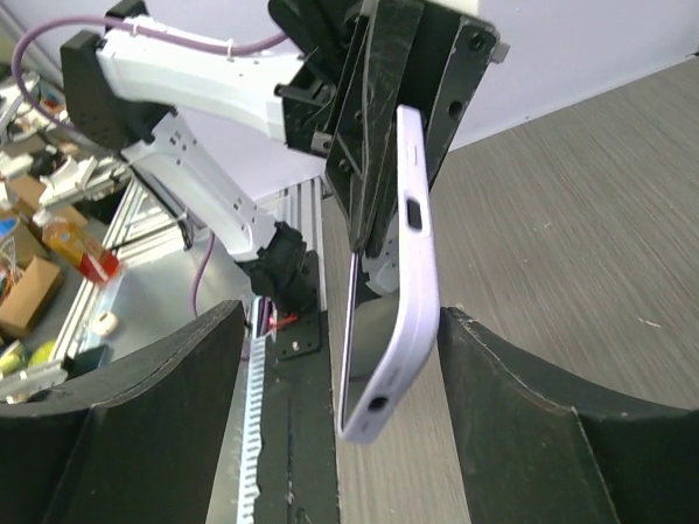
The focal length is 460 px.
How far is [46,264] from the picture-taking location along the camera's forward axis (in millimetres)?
2666

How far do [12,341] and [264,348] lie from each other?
246.7 cm

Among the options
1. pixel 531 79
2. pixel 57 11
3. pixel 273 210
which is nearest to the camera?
pixel 57 11

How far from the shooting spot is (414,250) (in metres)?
0.143

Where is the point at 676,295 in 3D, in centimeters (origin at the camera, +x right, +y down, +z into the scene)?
(35.8, 3.7, 49.7)

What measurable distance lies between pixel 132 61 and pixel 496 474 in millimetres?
422

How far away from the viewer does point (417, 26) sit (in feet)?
0.707

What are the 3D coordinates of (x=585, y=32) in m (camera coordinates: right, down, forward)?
(0.390, -0.380, 0.747)

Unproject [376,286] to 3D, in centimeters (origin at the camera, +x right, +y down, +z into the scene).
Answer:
(1.3, 1.2, 21.7)

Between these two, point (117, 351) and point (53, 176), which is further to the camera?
point (53, 176)

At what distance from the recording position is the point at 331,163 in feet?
0.875

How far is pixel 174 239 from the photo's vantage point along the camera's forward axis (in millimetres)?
984

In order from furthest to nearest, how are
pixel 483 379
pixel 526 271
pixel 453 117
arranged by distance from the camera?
pixel 526 271
pixel 453 117
pixel 483 379

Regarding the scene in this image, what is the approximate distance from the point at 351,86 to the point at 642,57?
79.0 cm

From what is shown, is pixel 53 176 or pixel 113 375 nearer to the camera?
pixel 113 375

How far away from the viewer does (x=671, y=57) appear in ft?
2.594

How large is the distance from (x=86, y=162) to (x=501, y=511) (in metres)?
1.611

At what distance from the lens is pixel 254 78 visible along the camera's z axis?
0.365m

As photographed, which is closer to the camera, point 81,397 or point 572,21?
point 81,397

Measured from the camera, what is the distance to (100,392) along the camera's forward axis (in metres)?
0.075

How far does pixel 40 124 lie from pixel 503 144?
81.9cm

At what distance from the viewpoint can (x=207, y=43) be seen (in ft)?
1.237

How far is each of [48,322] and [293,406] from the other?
243.8 cm
